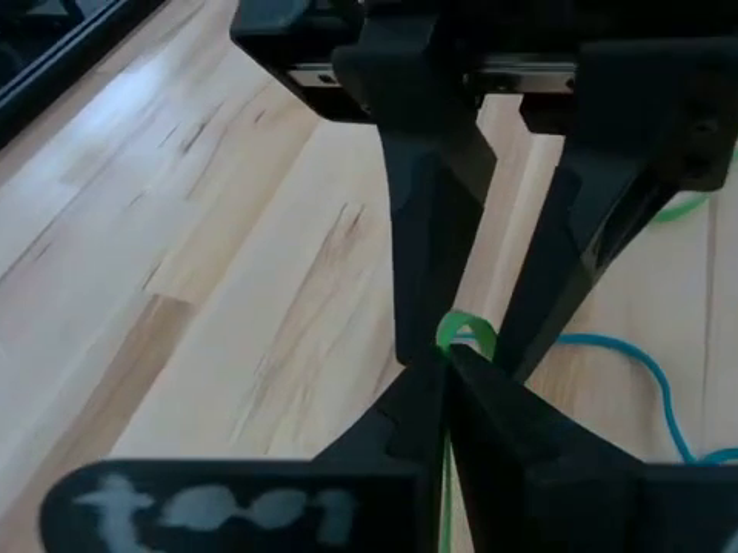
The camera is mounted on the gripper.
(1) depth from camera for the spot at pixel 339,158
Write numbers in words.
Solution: twenty-nine centimetres
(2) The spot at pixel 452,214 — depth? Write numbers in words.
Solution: thirteen centimetres
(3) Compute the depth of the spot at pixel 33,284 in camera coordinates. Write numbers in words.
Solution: twenty-eight centimetres
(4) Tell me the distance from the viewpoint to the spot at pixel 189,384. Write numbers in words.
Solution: twenty-two centimetres
